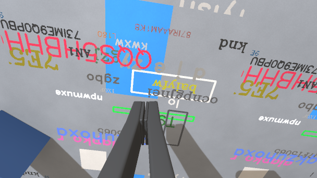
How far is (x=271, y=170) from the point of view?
0.22 meters

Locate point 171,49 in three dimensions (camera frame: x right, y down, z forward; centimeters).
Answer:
(1.1, -3.3, 14.0)

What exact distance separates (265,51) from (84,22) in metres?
0.15

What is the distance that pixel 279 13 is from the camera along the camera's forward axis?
0.413 ft

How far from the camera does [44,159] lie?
211mm

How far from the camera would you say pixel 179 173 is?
0.724ft

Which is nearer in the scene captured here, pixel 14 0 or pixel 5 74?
pixel 14 0

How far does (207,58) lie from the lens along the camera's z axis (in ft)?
0.47

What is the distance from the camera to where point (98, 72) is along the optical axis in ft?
0.50

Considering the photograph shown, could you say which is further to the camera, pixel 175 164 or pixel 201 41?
pixel 175 164

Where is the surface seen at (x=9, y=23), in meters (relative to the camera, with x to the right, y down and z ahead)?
(-0.116, -0.051, 0.131)

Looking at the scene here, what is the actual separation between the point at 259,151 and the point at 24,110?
10.29 inches

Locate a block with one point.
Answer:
(13, 147)

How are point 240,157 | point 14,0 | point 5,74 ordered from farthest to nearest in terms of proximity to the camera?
point 240,157, point 5,74, point 14,0

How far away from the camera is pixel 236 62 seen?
14.5 cm

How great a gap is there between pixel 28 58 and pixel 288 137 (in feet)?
0.89

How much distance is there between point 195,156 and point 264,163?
8.6 cm

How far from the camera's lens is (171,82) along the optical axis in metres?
0.15
